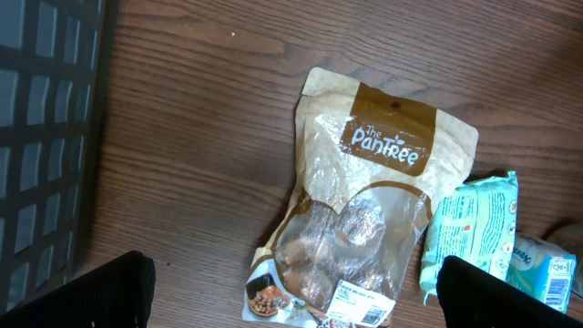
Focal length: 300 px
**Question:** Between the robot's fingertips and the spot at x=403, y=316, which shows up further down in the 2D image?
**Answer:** In the 2D image, the spot at x=403, y=316 appears further down.

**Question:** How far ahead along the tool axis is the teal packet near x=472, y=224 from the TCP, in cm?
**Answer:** About 13.5 cm along the axis.

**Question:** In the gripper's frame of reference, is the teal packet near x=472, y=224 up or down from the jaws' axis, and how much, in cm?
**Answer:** Move 8.6 cm down.

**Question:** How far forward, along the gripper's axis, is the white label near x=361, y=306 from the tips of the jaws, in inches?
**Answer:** About 3.9 in.

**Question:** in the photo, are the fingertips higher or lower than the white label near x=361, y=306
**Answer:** In the photo, the fingertips appear higher than the white label near x=361, y=306.

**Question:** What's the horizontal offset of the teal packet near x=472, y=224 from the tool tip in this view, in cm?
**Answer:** I'd say 15.6 cm right.

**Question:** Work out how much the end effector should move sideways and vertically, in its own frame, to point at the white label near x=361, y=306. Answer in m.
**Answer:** You'd move 0.059 m right and 0.144 m down.

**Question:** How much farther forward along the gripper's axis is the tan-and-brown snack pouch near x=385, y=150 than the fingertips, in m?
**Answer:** Around 0.143 m forward.

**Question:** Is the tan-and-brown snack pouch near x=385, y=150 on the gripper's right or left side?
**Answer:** The answer is right.

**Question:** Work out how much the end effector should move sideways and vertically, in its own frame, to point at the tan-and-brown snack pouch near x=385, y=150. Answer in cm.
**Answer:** Move 7.4 cm right and 2.0 cm down.

